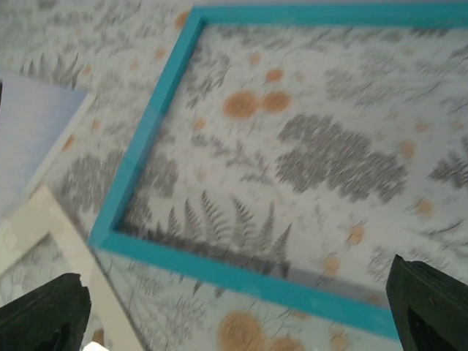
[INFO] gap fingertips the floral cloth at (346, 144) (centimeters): 25.2
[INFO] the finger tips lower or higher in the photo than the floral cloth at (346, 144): lower
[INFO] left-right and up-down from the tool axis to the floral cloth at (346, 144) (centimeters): 10.7 right and 3.1 down
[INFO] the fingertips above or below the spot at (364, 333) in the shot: above
